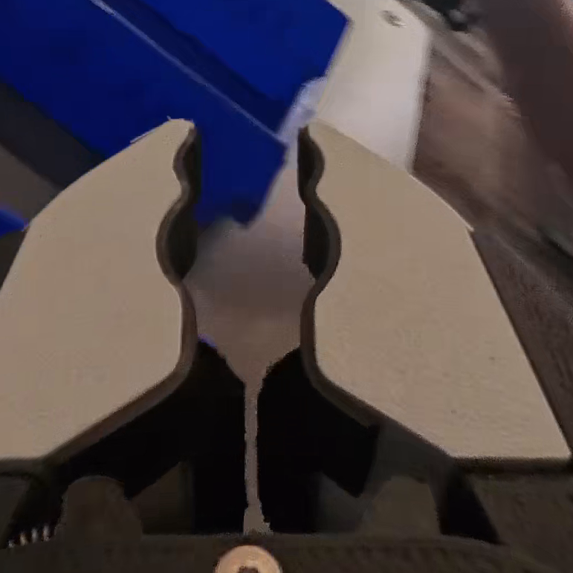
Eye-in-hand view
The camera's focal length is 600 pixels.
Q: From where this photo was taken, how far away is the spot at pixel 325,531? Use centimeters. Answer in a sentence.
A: The spot at pixel 325,531 lies at roughly 29.6 centimeters from the camera.
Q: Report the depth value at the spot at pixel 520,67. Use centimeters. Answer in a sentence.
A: The estimated depth of the spot at pixel 520,67 from the camera is 44.6 centimeters.
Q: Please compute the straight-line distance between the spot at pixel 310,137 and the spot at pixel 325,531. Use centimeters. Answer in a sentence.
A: A string stretched from the spot at pixel 310,137 to the spot at pixel 325,531 would measure 22.6 centimeters.
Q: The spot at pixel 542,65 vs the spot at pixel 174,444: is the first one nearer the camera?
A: Nope
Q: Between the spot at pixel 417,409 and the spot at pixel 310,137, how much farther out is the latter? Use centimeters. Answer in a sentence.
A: Relative to the spot at pixel 417,409, the spot at pixel 310,137 is further back by 4.2 centimeters.
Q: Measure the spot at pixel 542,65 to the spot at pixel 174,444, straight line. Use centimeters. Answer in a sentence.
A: The 3D distance between the spot at pixel 542,65 and the spot at pixel 174,444 comes to 45.7 centimeters.
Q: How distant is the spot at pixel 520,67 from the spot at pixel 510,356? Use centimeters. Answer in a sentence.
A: The spot at pixel 520,67 lies at a distance from the spot at pixel 510,356 of about 43.6 centimeters.
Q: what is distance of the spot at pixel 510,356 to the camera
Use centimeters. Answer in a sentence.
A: Along the camera's viewing axis, the spot at pixel 510,356 is 7.8 centimeters out.
